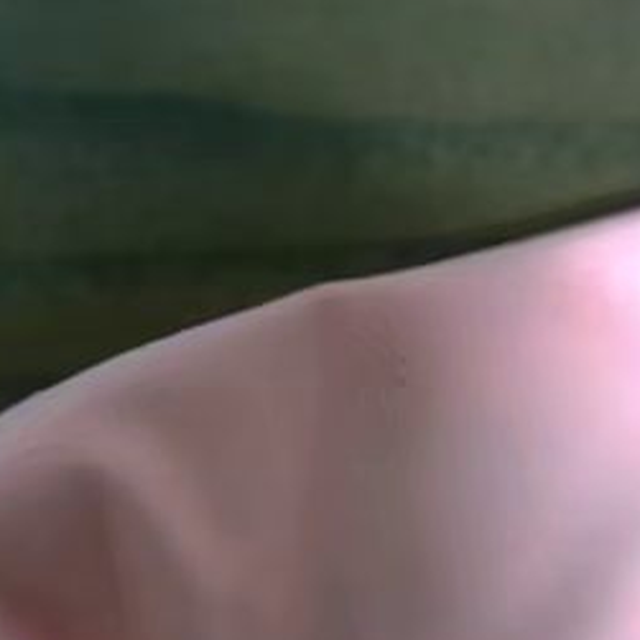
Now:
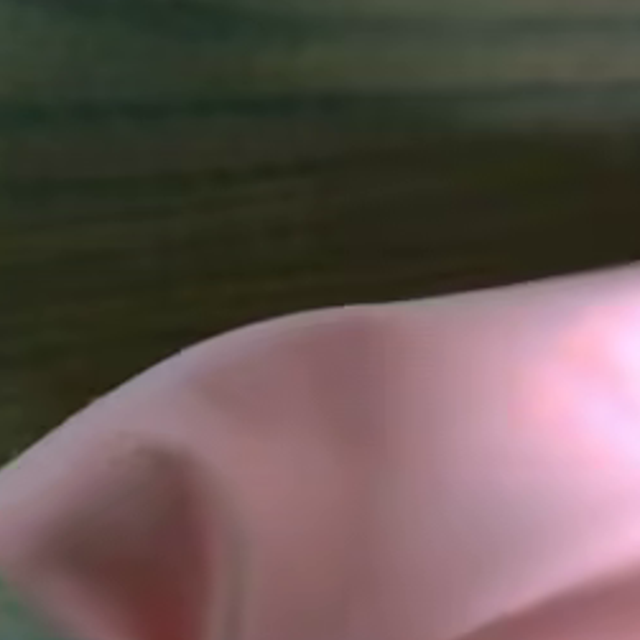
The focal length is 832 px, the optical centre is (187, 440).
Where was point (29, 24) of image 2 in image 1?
out of view
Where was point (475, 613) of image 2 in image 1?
out of view
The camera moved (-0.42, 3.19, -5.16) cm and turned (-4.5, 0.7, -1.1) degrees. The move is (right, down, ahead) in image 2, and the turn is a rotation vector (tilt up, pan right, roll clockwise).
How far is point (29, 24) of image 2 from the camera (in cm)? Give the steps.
In image 1: out of view, so can't triangulate
Depth ≈ 15.5 cm
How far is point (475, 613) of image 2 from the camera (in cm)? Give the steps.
In image 1: out of view, so can't triangulate
Depth ≈ 16.0 cm
